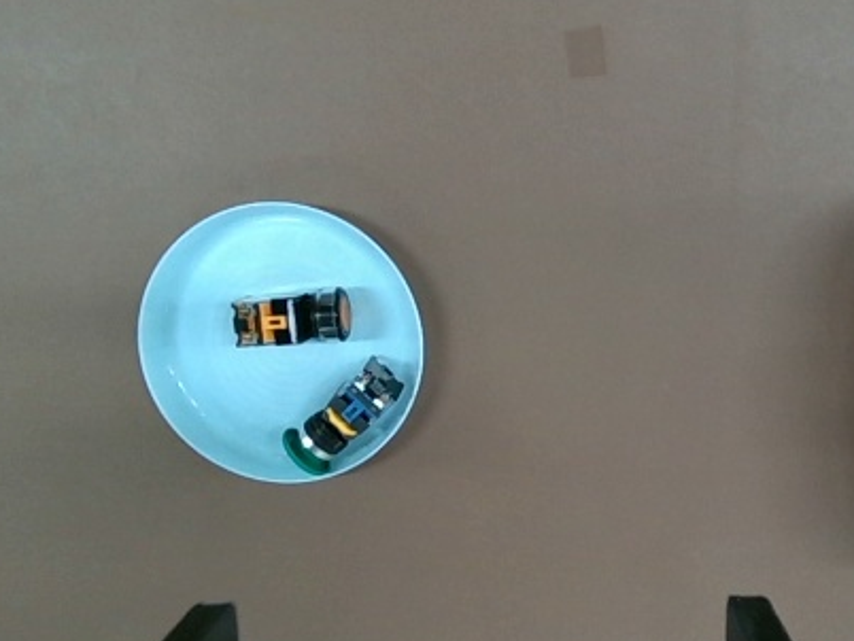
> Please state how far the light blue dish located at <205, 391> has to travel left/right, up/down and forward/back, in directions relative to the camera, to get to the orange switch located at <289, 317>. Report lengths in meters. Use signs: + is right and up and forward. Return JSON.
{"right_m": 0.070, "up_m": 0.050, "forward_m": -0.044}
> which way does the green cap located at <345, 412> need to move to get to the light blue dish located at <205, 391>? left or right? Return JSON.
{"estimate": "left"}
